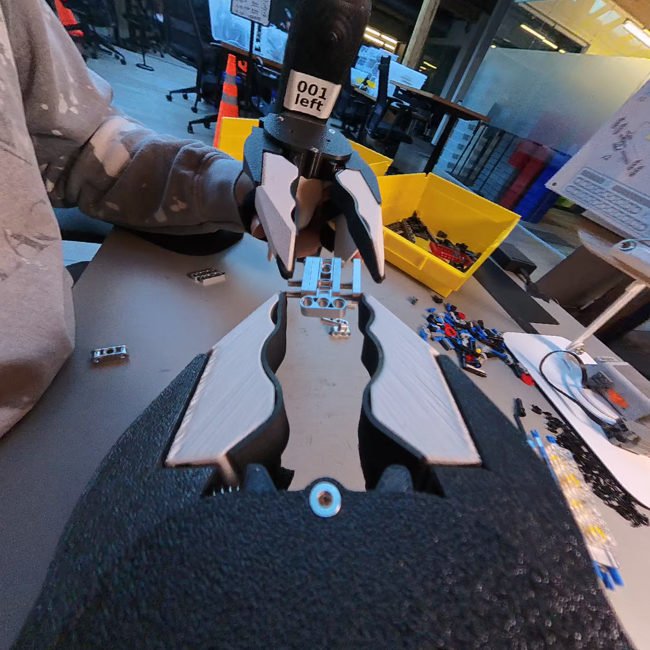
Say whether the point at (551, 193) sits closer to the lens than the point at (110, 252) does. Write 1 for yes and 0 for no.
0

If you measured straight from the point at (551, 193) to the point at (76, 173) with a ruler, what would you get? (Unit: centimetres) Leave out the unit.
546.4

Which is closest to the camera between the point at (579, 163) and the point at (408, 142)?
point at (579, 163)

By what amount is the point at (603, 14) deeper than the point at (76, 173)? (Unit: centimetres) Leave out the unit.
315.0

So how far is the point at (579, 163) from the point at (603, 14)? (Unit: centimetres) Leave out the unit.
577.7

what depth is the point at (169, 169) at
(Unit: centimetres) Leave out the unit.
27.7

